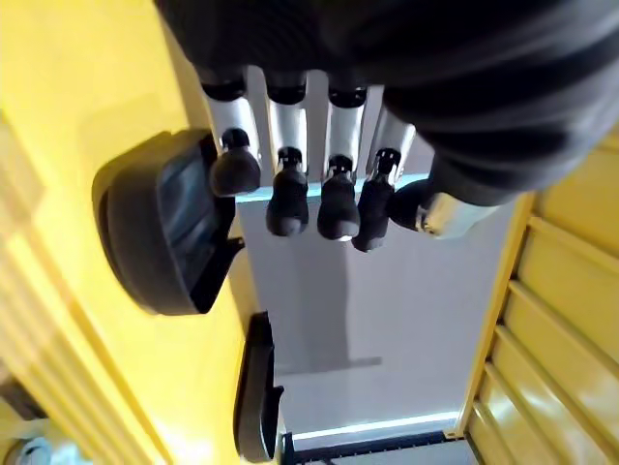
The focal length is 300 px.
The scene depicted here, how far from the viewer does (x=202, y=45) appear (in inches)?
2.54

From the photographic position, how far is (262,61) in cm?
6.3

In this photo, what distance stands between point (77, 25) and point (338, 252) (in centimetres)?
88.1

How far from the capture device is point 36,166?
0.494ft

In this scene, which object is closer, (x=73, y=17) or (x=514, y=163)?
(x=514, y=163)

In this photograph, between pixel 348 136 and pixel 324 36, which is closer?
pixel 324 36

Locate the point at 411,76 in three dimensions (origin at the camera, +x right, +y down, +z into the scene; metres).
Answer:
(0.016, -0.029, 0.050)

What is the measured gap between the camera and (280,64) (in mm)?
63

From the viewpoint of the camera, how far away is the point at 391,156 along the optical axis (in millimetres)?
143

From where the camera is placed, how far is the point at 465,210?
0.083 m

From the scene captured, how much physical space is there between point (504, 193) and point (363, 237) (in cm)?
9.6

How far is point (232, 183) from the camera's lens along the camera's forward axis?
12.4 cm

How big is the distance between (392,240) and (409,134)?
2.968 feet

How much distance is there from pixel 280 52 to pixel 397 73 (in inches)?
0.96

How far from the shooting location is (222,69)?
9.3cm

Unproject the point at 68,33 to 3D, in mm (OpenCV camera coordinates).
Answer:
(-144, -125, 173)

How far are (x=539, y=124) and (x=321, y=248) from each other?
958 millimetres

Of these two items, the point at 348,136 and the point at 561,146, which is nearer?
the point at 561,146

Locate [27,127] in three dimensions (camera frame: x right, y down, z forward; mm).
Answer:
(-140, -59, 146)

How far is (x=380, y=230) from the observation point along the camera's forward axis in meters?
0.170

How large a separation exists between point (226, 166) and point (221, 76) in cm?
3.3
